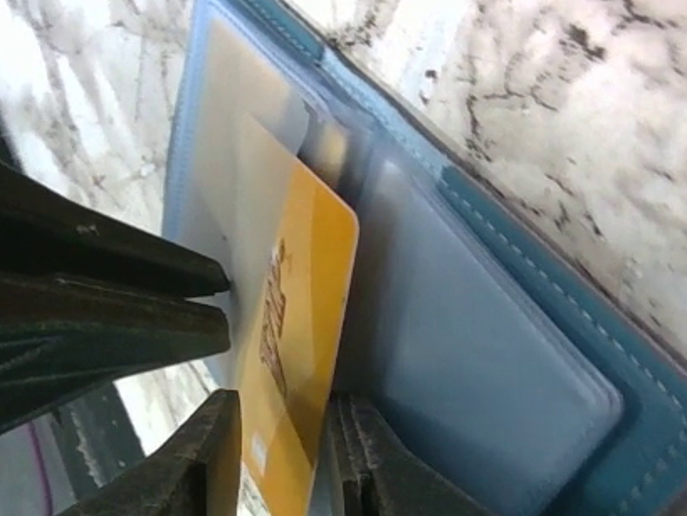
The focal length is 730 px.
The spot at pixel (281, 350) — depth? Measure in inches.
6.1 inches

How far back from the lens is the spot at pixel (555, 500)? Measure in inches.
4.3 inches

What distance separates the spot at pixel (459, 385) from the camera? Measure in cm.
12.3 centimeters

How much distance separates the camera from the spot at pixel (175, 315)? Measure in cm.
16.1 centimeters

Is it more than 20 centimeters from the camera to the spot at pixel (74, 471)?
Yep

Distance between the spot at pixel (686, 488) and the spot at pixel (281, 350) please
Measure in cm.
8.5 centimeters

